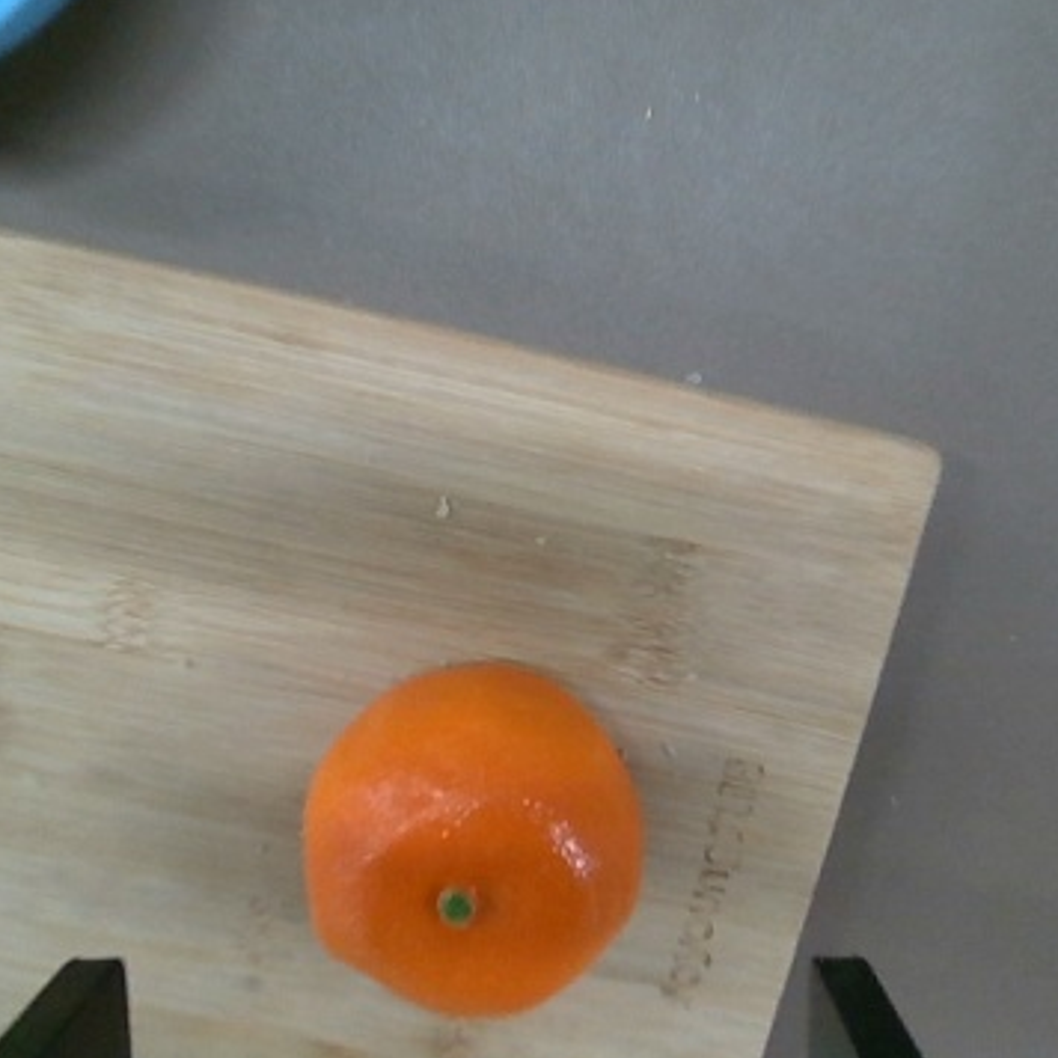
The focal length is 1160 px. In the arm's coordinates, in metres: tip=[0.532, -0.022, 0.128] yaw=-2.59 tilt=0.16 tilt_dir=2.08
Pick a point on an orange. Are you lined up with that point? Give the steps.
Orange: pixel (471, 815)
Spot straight below the gripper: (493, 786)
Error right in the picture ~ -0.004 m
Error up in the picture ~ -0.005 m
Picture right, in the arm's axes = (cos(yaw), sin(yaw)) = (cos(-2.59), sin(-2.59)) = (-0.852, -0.524)
Picture up, in the arm's axes = (-sin(yaw), cos(yaw)) = (0.524, -0.852)
Move = error right * picture right + error up * picture up = -0.004 * (-0.852, -0.524) + (-0.005) * (0.524, -0.852) = (0.001, 0.006) m
Target = tip + move = (0.532, -0.022) + (0.001, 0.006) = (0.533, -0.016) m
Length of the move = sqrt(0.001**2 + 0.006**2) = 0.006 m
Lined up (within 0.02 m)? 0.006 < 0.02, so yes
